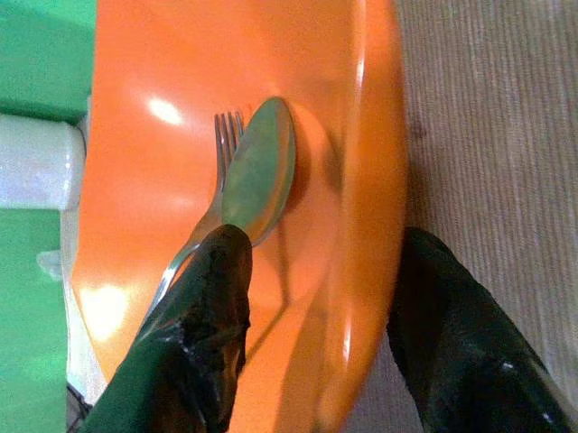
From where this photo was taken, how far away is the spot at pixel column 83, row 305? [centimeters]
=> The spot at pixel column 83, row 305 sits about 19.9 cm away.
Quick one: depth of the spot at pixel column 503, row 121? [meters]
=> Somewhere near 0.090 m.
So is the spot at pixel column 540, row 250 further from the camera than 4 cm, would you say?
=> yes
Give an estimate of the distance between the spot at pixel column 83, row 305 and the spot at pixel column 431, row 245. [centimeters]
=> Approximately 19.2 cm.
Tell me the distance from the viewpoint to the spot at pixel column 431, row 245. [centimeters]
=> About 7.6 cm.
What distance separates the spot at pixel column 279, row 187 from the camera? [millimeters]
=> The depth is 141 mm.
